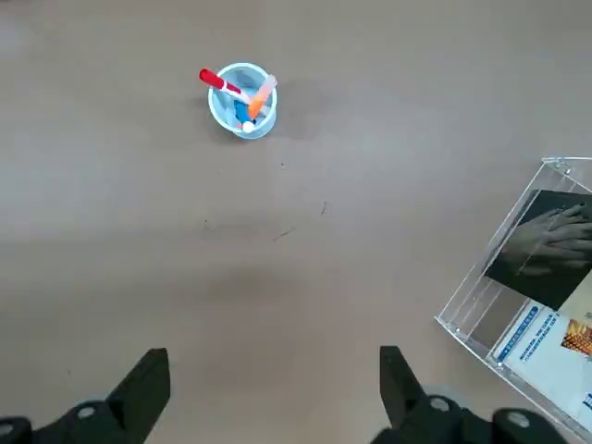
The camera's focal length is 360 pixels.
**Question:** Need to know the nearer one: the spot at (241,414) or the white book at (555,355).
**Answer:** The white book at (555,355).

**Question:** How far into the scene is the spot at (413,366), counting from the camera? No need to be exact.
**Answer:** Approximately 61 centimetres.

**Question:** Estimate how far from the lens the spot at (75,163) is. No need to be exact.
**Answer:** Approximately 58 centimetres.

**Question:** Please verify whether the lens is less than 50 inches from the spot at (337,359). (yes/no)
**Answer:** Yes.

